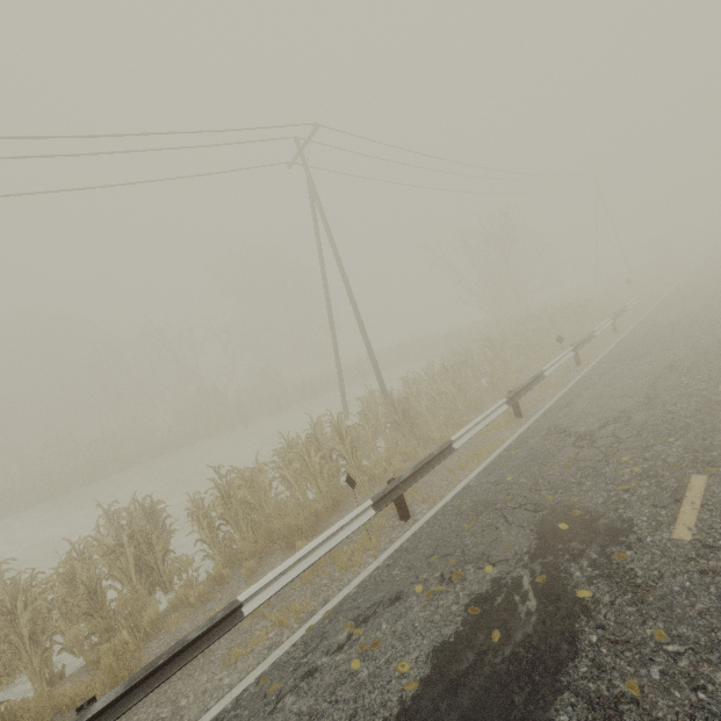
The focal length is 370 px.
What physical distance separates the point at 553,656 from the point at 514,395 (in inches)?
284

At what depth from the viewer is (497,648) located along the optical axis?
3.79 meters

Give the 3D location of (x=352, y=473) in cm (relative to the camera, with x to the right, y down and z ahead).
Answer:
(-20, 289, 954)

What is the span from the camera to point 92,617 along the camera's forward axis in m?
6.50

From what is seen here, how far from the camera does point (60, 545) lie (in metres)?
15.1

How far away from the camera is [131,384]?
3412 cm

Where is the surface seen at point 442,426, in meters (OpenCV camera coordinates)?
(2.48, 1.99, 11.14)

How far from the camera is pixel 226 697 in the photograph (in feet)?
14.7

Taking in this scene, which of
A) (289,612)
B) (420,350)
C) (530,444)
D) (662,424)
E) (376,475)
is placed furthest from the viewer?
(420,350)

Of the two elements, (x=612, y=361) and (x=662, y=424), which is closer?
(x=662, y=424)

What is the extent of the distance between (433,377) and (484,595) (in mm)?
10479

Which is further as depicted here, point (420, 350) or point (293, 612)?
point (420, 350)

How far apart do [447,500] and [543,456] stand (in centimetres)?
217

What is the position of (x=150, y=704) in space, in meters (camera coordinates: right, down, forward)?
(-2.79, 4.56, 4.97)

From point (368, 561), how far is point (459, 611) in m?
2.22

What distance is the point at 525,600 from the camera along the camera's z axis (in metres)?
4.23

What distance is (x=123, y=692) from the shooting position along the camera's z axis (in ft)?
13.5

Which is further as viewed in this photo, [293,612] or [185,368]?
[185,368]

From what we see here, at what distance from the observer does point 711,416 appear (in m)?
6.70

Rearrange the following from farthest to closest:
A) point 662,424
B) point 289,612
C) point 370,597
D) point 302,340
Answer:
1. point 302,340
2. point 662,424
3. point 289,612
4. point 370,597

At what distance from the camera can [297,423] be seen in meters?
23.3

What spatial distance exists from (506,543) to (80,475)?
29.9m
